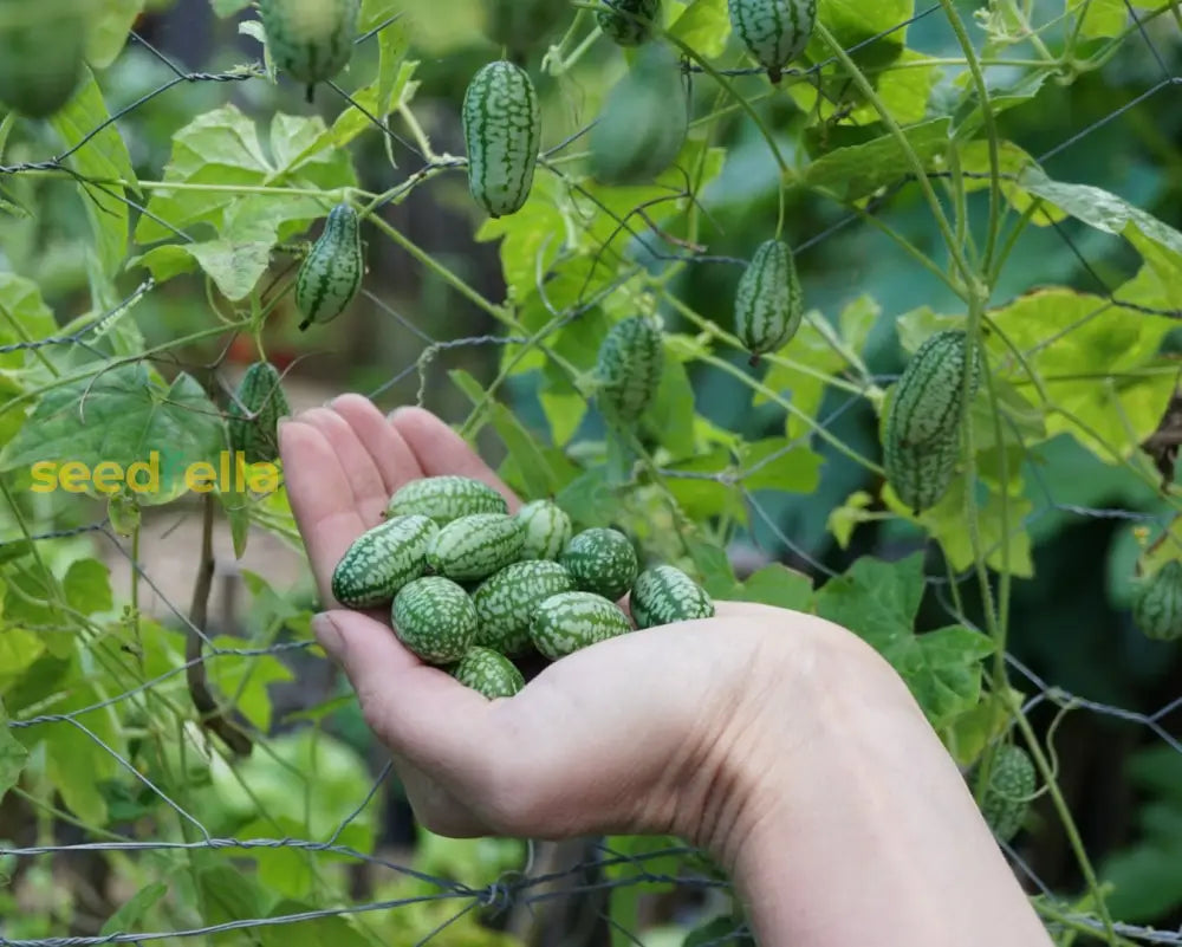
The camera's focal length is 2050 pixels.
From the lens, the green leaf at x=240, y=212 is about 55.3 cm away.
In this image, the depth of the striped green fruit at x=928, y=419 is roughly 55.6 cm.
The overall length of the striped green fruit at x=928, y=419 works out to 4.9 cm.
